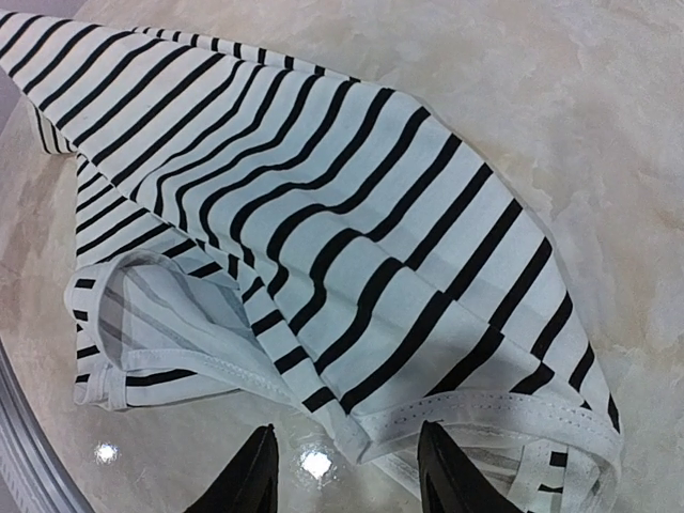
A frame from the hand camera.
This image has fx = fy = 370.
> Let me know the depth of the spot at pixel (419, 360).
0.120 meters.
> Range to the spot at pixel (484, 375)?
0.114 meters.
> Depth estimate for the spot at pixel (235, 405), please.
0.160 meters.
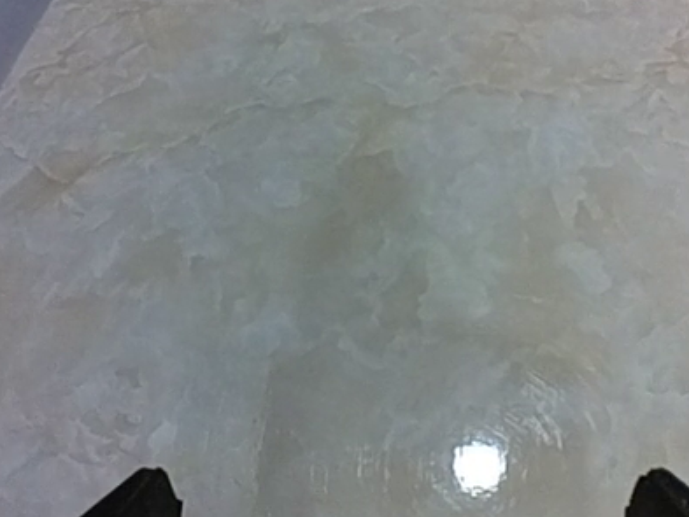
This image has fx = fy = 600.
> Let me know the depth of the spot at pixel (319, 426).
0.201 meters.
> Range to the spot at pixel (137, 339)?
0.223 meters.
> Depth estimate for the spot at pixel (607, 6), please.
0.292 meters.
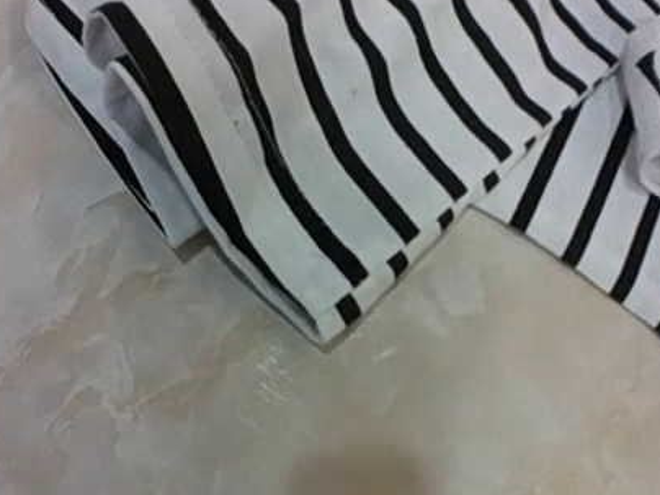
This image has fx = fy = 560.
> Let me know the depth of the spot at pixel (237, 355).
0.145 meters.
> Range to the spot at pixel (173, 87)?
0.110 meters.
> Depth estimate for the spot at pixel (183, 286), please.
0.150 meters.
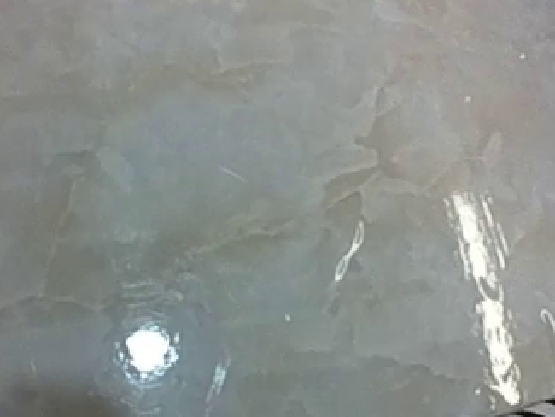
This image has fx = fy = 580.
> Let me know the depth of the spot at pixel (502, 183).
0.200 meters.
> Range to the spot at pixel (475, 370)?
0.173 meters.
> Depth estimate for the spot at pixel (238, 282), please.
0.160 meters.
